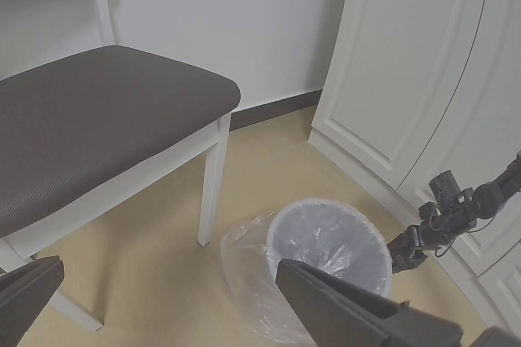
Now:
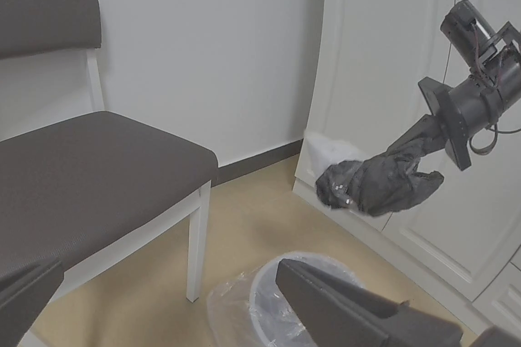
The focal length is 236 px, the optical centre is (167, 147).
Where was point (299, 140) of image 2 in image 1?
[317, 90]
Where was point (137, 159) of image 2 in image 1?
[151, 86]
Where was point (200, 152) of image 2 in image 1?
[219, 82]
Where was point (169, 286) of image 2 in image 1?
[180, 230]
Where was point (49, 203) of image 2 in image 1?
[54, 132]
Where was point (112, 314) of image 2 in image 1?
[123, 257]
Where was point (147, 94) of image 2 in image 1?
[160, 29]
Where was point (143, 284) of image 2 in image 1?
[154, 227]
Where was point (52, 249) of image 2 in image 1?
[55, 178]
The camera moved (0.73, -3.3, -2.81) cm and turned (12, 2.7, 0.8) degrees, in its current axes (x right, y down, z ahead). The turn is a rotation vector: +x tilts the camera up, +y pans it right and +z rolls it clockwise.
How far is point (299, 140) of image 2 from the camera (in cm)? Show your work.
Same point in image 1: (317, 90)
Lens distortion: too large to triangulate
Estimated depth ≈ 118.2 cm
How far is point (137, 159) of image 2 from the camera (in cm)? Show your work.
Same point in image 1: (151, 86)
Lens distortion: small
Corrected for the turn = (151, 86) rotated by (-12, -2.7, -0.8) degrees = (140, 137)
Shift in y = 137 - 159 = -22 px
Pixels from centre = 137 - 147 = -10 px
Depth = (focal length · move down - pixels from centre · move ahead) / shift = (236 · (-3.3) - (-10) · (-2.81)) / (-22) = (-778.8 - 28.1) / (-22) = -806.9 / (-22) = 36.7 cm
